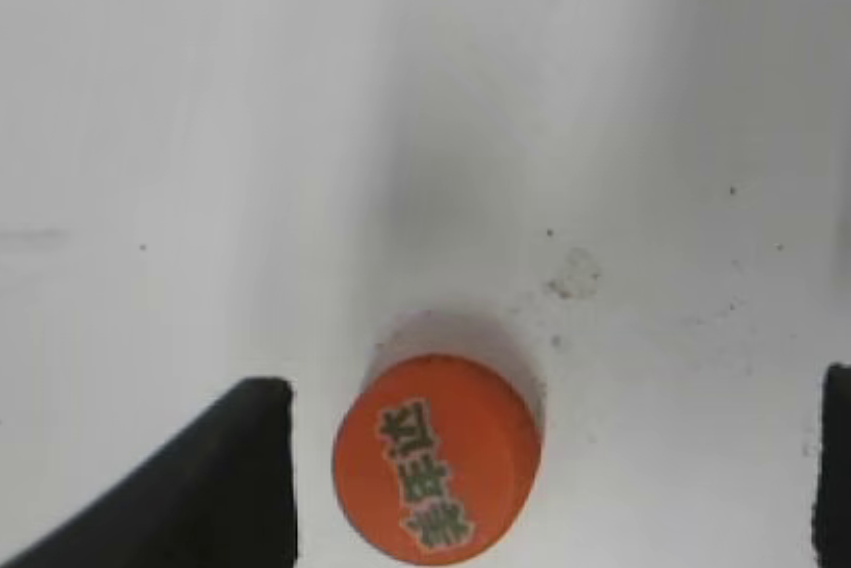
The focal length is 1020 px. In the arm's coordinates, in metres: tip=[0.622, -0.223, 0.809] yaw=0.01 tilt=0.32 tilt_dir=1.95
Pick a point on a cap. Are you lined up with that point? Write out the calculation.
Cap: pixel (435, 460)
Going straight down, the gripper lands at: (580, 379)
Gap right in the image ≈ -0.021 m
Gap up in the image ≈ -0.011 m
Image right, in the arm's axes = (cos(yaw), sin(yaw)) = (cos(0.01), sin(0.01)) = (1.000, 0.010)
Image up, in the arm's axes = (-sin(yaw), cos(yaw)) = (-0.010, 1.000)
Move = gap right × image right + gap up × image up = -0.021 × (1.000, 0.010) + (-0.011) × (-0.010, 1.000) = (-0.021, -0.011) m
New position = tip + move = (0.622, -0.223) + (-0.021, -0.011) = (0.601, -0.234) m
Distance to move = √((-0.021)² + (-0.011)²) = 0.024 m
Lined up (within 0.02 m)? 0.024 ≥ 0.02, so no
